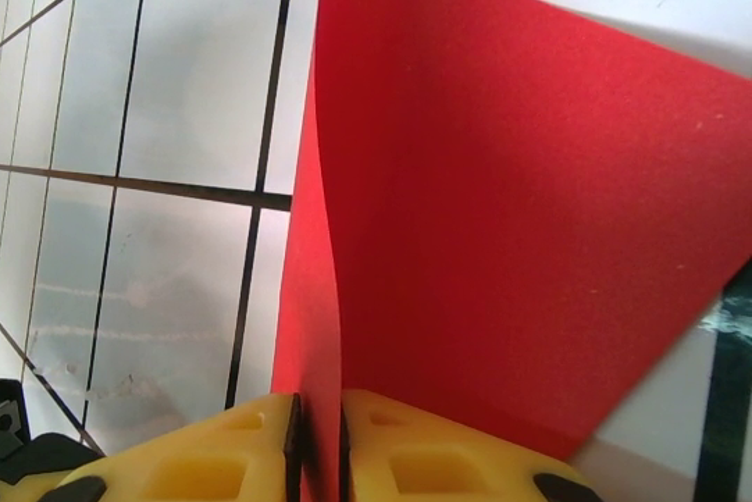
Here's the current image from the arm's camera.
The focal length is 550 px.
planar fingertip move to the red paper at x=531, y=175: right: 3 centimeters, up: 4 centimeters
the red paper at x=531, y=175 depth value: 8 centimeters
